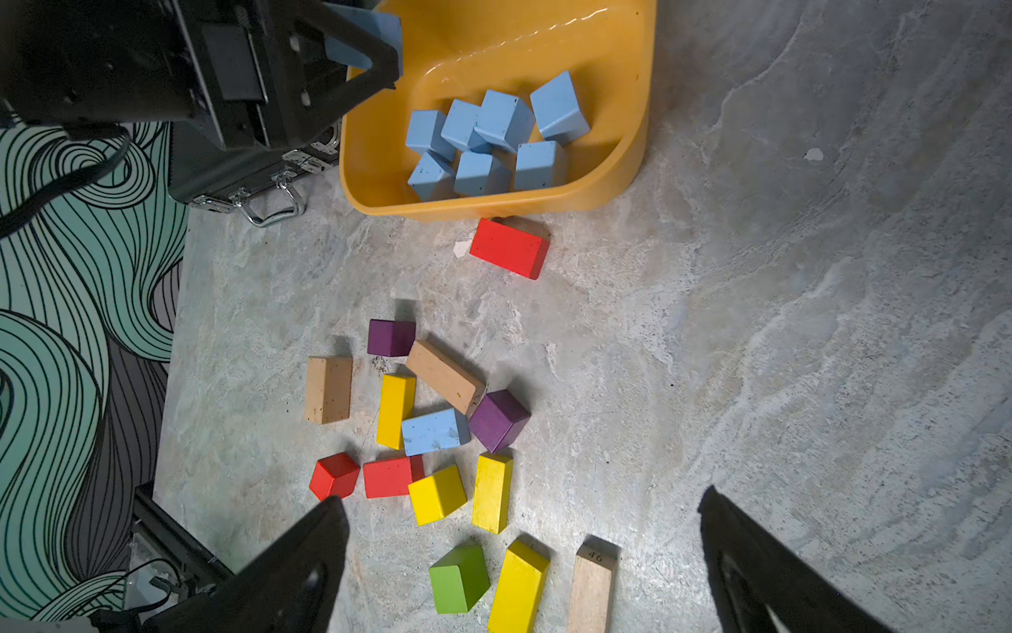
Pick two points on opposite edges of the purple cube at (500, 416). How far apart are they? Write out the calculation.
Physical size ≈ 3.8 cm
Edges: (479, 439), (516, 400)
Apparent size = sqrt((516 - 479)^2 + (439 - 400)^2) = 54 px
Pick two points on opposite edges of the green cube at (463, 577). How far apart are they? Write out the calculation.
Physical size ≈ 4.2 cm
Edges: (432, 584), (487, 573)
Apparent size = sqrt((487 - 432)^2 + (584 - 573)^2) = 56 px
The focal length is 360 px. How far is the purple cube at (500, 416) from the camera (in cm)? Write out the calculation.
Distance from the camera = focal length * physical size / apparent size = 360 * 3.8 / 54 = 25.3 cm
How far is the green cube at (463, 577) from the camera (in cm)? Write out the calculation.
Distance from the camera = focal length * physical size / apparent size = 360 * 4.2 / 56 = 27.0 cm
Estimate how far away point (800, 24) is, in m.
0.214
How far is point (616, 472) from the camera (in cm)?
24.2
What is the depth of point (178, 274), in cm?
61.2
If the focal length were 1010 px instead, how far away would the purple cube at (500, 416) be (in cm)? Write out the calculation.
Distance from the camera = focal length * physical size / apparent size = 1010 * 3.8 / 54 = 71.1 cm
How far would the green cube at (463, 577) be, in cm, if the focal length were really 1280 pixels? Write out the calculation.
Distance from the camera = focal length * physical size / apparent size = 1280 * 4.2 / 56 = 96.0 cm
